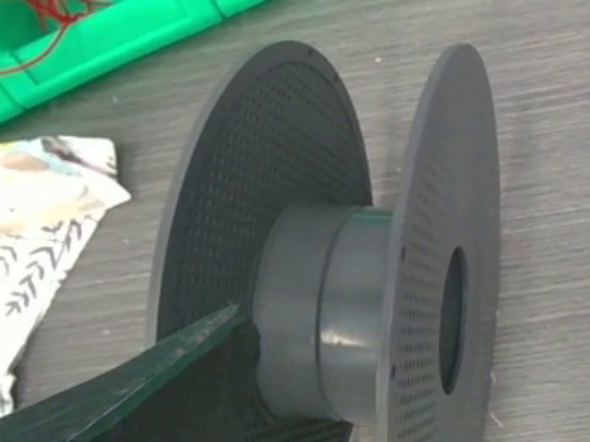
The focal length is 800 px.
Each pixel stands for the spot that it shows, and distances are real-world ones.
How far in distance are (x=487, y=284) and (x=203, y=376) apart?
9.24 inches

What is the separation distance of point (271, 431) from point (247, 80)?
12.2 cm

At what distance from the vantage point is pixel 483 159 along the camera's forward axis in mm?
311

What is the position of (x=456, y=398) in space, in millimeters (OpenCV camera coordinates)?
(60, 66, 291)

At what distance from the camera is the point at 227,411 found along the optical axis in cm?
14.2

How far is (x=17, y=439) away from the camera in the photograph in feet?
0.313

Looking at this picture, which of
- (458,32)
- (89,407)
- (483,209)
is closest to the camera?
(89,407)

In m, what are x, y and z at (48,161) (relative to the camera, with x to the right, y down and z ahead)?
(-0.120, -0.030, 0.443)

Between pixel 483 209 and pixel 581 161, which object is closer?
pixel 483 209

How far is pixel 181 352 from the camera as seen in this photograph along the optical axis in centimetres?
12.6

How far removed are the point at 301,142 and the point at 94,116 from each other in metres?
0.223

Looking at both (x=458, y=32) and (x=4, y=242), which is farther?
(x=4, y=242)

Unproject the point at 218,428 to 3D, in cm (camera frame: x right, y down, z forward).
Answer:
(-1.2, 3.4, 13.8)

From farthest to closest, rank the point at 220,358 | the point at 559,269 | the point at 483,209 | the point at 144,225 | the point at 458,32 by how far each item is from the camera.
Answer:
the point at 144,225 → the point at 458,32 → the point at 559,269 → the point at 483,209 → the point at 220,358

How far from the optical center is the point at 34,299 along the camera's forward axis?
0.471m

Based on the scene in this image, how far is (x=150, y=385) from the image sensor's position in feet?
0.364

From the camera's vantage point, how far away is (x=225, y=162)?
0.844 ft

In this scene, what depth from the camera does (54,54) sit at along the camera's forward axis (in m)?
0.458

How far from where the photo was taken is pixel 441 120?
0.811ft

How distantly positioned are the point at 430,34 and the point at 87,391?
0.357 m

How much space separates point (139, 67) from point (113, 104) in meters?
0.026

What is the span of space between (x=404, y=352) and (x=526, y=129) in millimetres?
213
